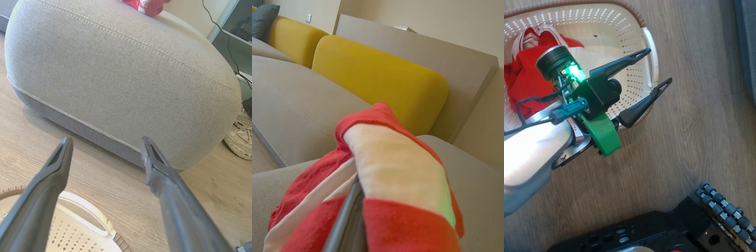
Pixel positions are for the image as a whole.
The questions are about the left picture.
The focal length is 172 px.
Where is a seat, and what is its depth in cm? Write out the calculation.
Position in the image: (117, 70)
Opposite edges: (10, 15), (228, 128)
Apparent size = √((228 - 10)² + (128 - 15)²) = 246 px
Physical size ≈ 53.3 cm
Distance from the camera = focal length × physical size / apparent size = 172 × 53.3 / 246 = 37.3 cm
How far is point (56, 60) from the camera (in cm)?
37.3
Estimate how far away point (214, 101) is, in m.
0.33
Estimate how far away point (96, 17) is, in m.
0.34
